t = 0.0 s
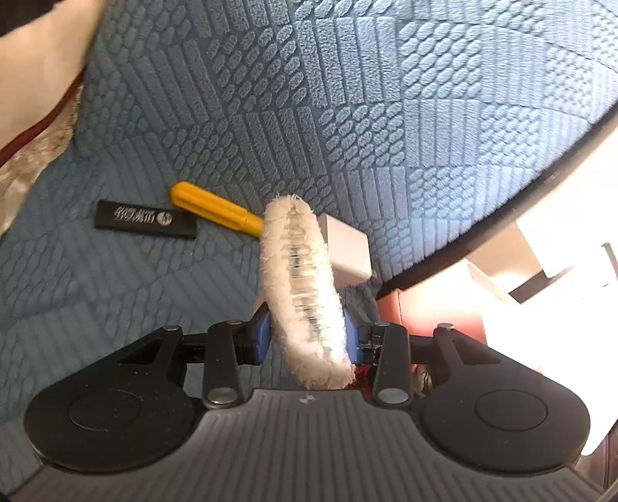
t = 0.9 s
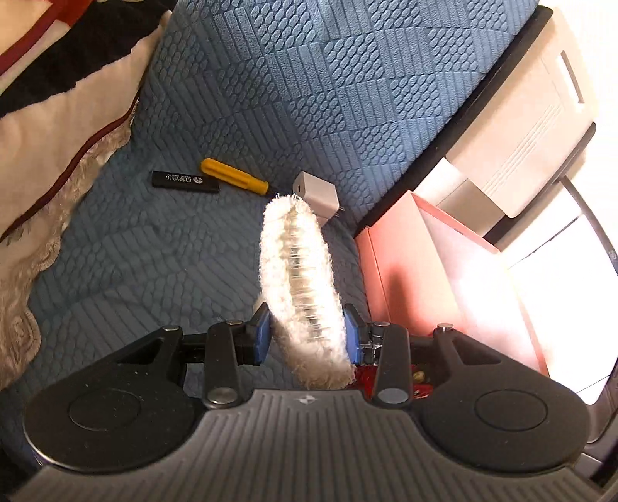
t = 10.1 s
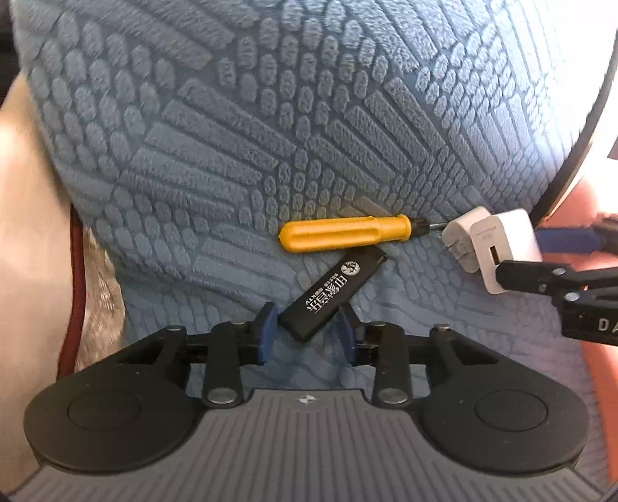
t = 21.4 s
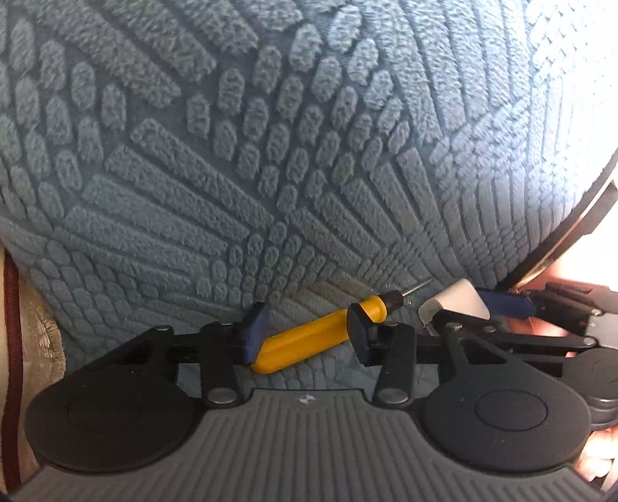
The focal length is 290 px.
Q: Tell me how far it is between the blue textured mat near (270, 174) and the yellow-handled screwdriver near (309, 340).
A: 0.089 m
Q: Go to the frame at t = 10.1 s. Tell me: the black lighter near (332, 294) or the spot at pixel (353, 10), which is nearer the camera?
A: the spot at pixel (353, 10)
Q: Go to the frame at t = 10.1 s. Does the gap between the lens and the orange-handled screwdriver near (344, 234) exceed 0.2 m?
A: no
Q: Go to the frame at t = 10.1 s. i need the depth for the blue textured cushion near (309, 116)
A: 0.111 m
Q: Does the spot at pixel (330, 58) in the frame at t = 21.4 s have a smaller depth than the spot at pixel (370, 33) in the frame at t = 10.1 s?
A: yes
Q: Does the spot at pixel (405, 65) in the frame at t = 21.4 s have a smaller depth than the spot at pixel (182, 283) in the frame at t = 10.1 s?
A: yes
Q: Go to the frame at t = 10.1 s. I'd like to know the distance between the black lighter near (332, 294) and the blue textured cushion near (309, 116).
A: 0.095 m
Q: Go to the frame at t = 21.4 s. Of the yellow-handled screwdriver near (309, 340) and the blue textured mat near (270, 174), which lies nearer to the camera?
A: the blue textured mat
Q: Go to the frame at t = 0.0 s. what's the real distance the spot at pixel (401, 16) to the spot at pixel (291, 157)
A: 0.128 m
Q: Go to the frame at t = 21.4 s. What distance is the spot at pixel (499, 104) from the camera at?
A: 0.087 m
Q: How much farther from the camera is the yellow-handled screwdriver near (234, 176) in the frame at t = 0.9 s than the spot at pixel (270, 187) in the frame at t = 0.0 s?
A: 0.118 m
